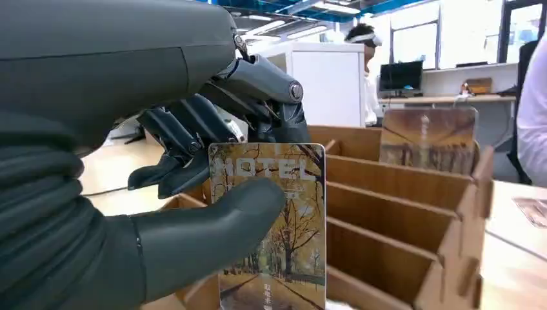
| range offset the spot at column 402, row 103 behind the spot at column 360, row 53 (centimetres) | 207 |
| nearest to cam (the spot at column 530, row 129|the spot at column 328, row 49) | spot at column 328, row 49 |
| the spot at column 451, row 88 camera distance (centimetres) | 259 |
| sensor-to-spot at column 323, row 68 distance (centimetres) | 51 |
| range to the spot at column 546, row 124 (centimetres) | 62 |
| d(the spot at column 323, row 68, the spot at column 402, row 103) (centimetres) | 244 |
